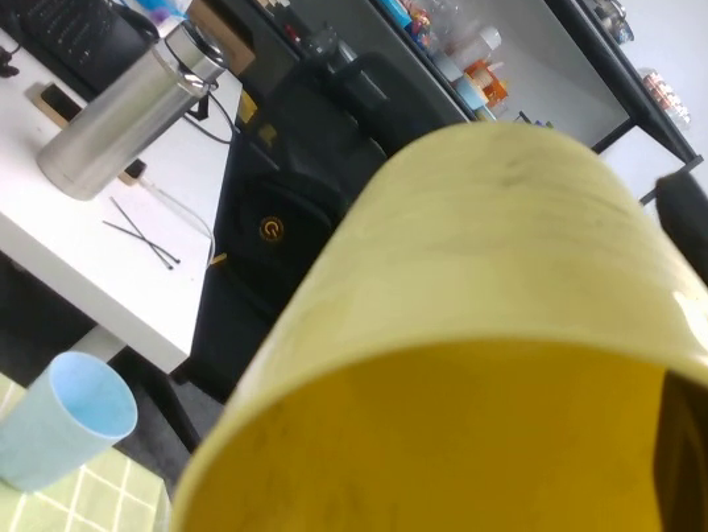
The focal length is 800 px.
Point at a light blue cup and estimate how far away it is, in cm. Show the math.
Position in the image: (66, 419)
Edges: (31, 384), (83, 462)
Span in the image = sqrt((83 - 31)^2 + (462 - 384)^2) = 94 px
Real span: about 7.4 cm
Depth = focal length * real span / span in the image = 800 * 7.4 / 94 = 63.0 cm
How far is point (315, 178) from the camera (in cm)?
213.2
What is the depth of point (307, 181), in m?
2.138
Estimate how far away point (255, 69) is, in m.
2.286
